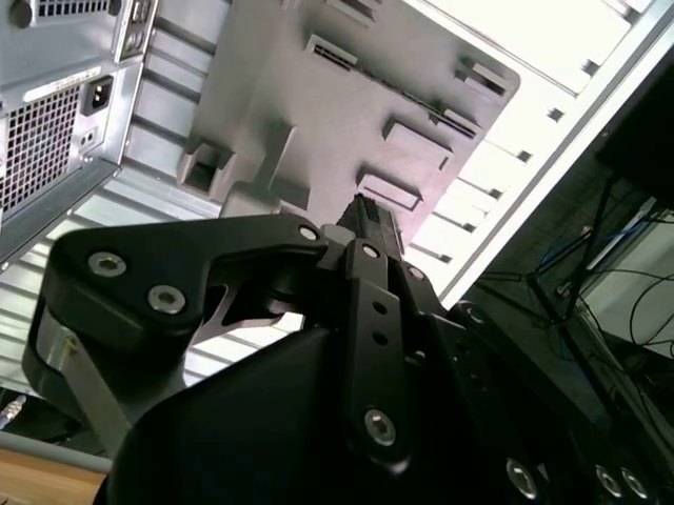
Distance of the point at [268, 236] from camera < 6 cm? nope
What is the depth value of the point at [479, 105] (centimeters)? around 32.7 cm
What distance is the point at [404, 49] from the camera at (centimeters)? around 30.6 cm
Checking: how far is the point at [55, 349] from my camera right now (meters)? around 0.077 m
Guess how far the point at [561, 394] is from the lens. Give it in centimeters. around 9.9 cm
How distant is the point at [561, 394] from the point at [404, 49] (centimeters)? around 27.6 cm
